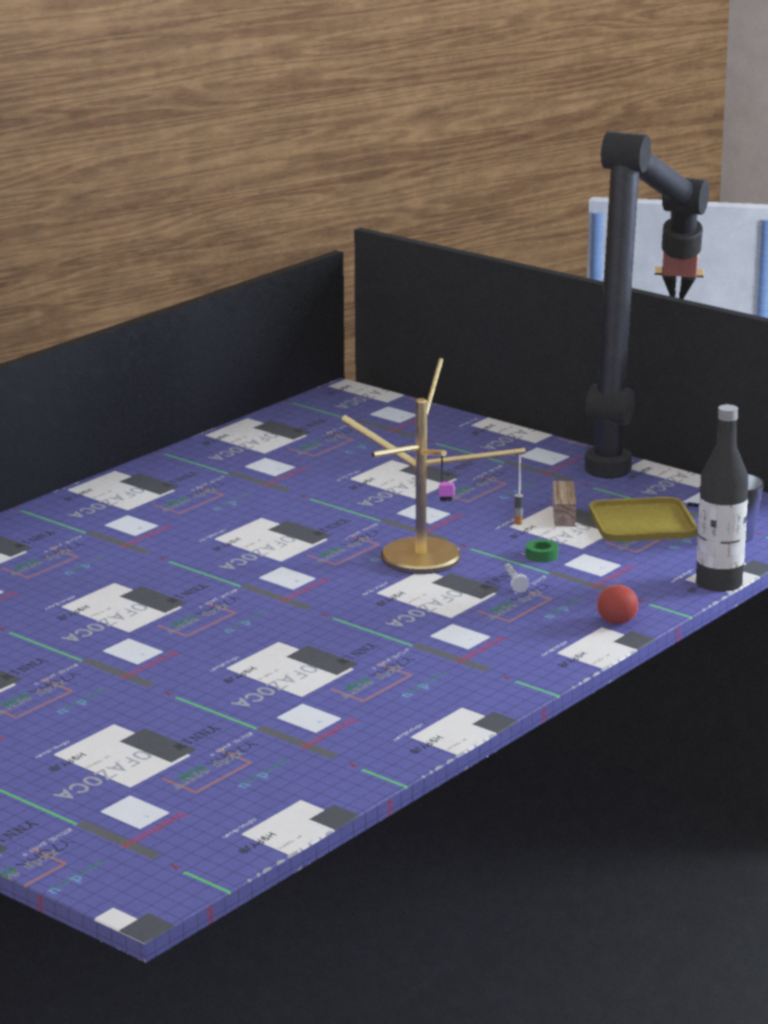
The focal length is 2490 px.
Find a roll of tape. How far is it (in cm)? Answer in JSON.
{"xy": [541, 550], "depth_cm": 411.6}
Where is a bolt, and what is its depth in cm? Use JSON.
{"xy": [517, 579], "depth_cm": 399.6}
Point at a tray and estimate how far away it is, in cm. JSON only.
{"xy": [642, 519], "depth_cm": 428.1}
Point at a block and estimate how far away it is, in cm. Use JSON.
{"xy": [564, 504], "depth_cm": 424.5}
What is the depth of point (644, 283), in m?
5.655
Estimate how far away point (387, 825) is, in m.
4.685
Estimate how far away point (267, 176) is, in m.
6.479
